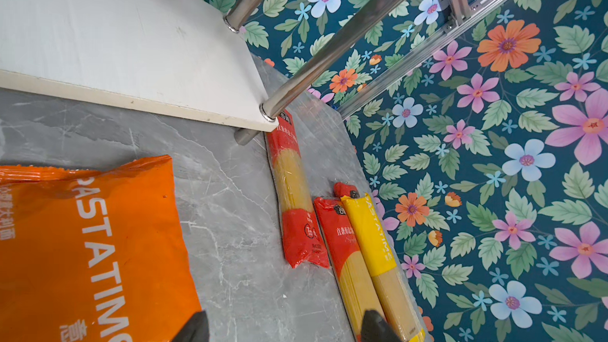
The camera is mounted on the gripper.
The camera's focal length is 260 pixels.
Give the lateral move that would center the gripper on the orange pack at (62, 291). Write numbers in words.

left five inches

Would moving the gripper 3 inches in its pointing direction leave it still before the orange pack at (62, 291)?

no

